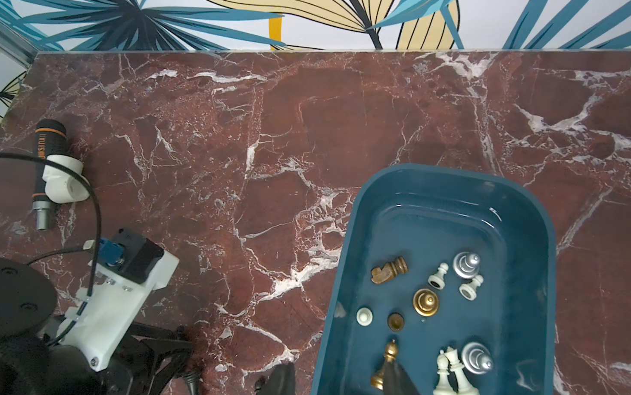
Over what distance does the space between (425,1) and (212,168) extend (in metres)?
0.332

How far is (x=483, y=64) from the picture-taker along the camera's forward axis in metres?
0.359

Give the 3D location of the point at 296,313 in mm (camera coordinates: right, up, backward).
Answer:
(-19, -116, -309)

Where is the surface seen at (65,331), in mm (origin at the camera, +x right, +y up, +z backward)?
(-191, -97, -233)

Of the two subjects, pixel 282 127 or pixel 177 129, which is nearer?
pixel 282 127

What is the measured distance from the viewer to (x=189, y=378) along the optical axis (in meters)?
0.298

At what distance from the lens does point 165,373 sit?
286 mm

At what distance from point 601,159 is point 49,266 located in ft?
2.207

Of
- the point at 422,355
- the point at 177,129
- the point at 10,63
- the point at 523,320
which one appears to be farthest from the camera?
the point at 10,63

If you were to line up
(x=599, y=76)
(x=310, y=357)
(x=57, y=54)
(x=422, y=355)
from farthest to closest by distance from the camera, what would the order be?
(x=57, y=54), (x=599, y=76), (x=310, y=357), (x=422, y=355)

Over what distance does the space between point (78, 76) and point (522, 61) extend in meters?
0.675

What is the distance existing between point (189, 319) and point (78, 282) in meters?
0.168

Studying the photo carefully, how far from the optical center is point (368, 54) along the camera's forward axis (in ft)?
1.328

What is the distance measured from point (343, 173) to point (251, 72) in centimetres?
20.9

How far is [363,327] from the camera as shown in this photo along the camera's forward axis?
11.24 inches

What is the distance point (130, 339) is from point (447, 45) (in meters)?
0.478

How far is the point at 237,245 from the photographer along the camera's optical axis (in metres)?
0.353

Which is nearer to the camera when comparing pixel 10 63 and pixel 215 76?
pixel 215 76

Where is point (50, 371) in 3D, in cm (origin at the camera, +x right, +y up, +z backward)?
(-17.5, -10.8, -20.0)

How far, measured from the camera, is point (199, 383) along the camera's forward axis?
1.008 feet

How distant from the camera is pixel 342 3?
38.4 cm

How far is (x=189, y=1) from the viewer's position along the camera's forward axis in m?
0.433

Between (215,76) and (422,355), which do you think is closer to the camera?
(422,355)
